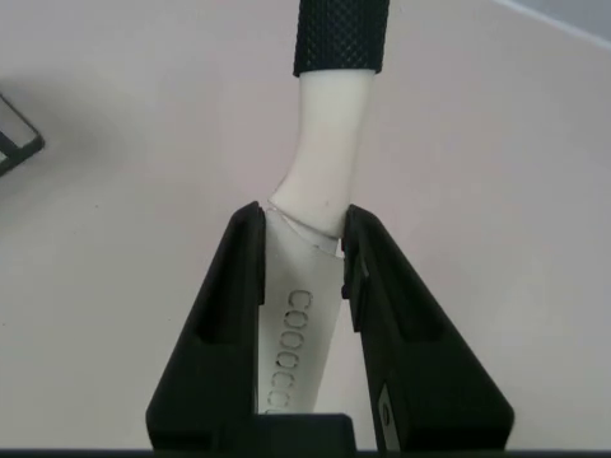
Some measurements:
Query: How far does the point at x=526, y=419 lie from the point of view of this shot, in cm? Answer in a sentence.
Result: The estimated depth of the point at x=526, y=419 from the camera is 25.2 cm.
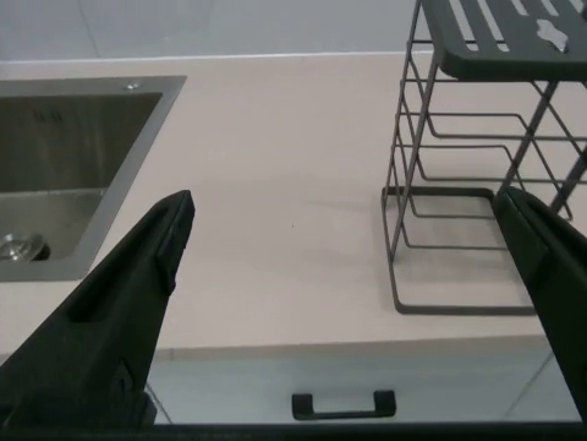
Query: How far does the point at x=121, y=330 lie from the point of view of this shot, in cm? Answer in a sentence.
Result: The estimated depth of the point at x=121, y=330 from the camera is 8.1 cm.
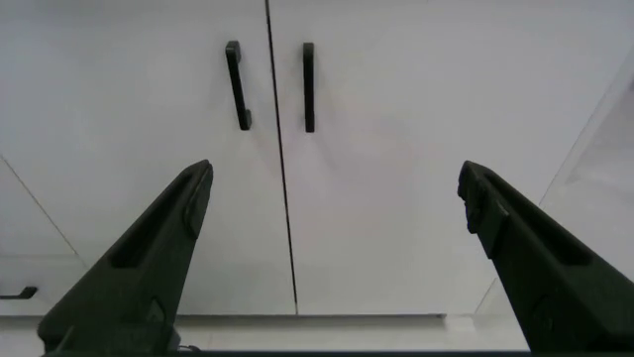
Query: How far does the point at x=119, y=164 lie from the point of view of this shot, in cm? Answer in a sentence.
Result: The estimated depth of the point at x=119, y=164 from the camera is 46.1 cm.
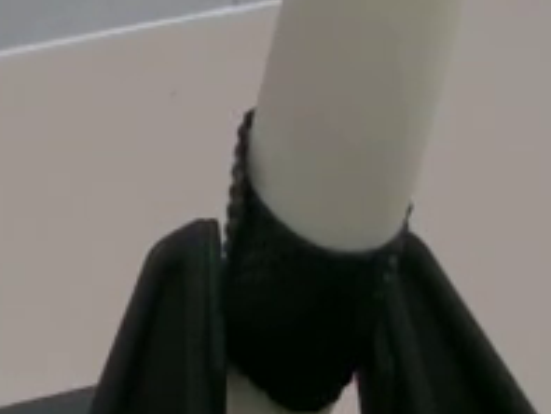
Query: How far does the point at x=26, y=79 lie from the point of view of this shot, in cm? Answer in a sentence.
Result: The estimated depth of the point at x=26, y=79 from the camera is 62.8 cm.
